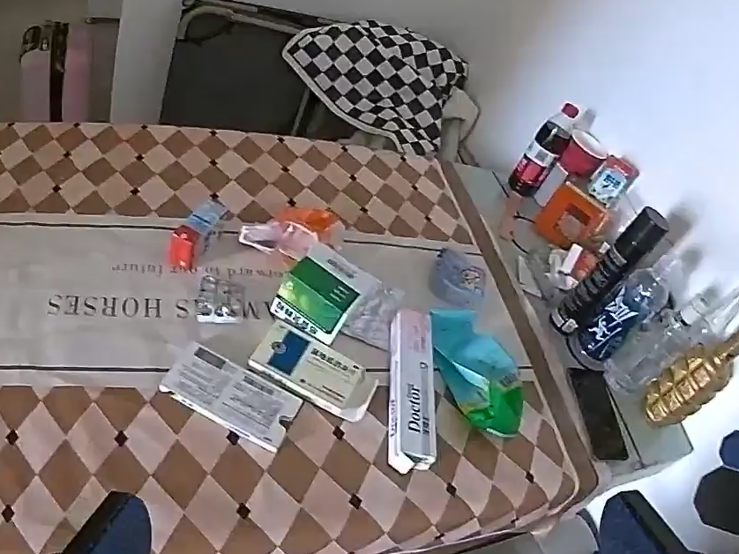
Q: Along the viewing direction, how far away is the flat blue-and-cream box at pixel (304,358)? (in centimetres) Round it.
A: 48 cm
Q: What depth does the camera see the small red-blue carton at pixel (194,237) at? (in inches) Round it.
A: 19 in
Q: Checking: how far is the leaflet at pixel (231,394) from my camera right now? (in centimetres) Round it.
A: 44 cm
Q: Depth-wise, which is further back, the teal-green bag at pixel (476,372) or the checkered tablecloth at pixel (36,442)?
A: the teal-green bag
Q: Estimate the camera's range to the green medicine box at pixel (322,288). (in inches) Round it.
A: 19 in
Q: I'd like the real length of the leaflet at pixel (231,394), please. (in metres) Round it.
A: 0.11 m
